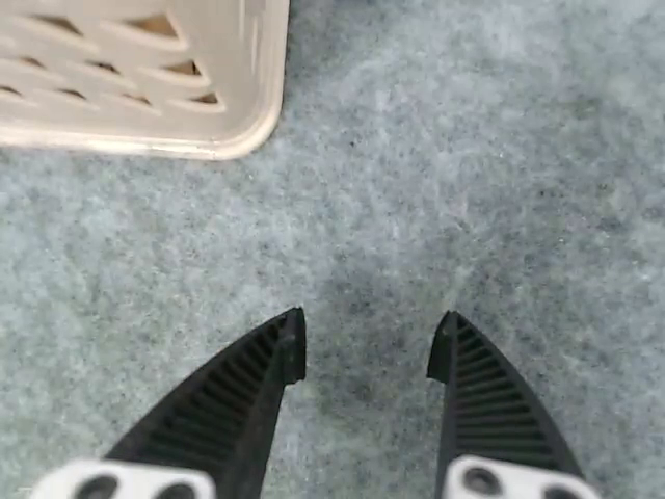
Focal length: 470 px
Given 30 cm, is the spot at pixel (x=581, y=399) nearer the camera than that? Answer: Yes
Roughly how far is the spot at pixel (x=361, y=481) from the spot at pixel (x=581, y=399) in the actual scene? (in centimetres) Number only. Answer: 6.7
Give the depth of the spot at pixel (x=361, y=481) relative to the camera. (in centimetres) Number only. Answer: 13.7
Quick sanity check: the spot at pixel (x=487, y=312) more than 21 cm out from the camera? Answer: No
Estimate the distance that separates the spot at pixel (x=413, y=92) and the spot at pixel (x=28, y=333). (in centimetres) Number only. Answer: 13.9
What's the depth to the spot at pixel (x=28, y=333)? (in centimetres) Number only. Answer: 14.5
